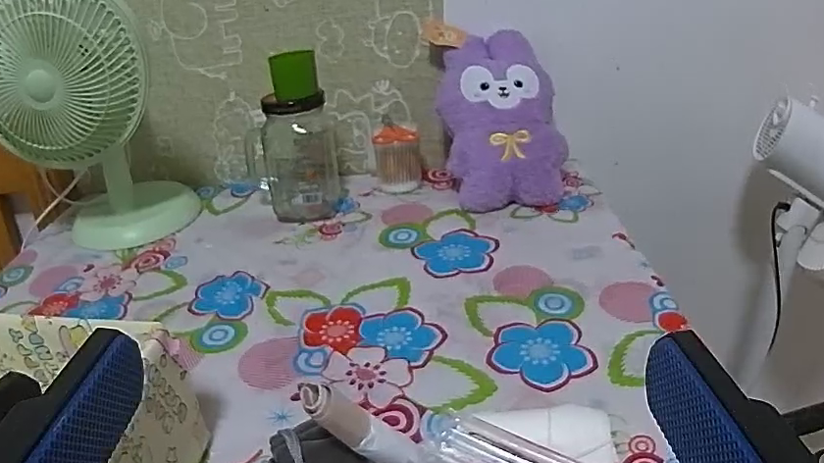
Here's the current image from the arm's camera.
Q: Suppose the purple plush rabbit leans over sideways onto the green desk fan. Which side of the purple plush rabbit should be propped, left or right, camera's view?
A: left
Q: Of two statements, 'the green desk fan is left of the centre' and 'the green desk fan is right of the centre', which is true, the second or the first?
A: the first
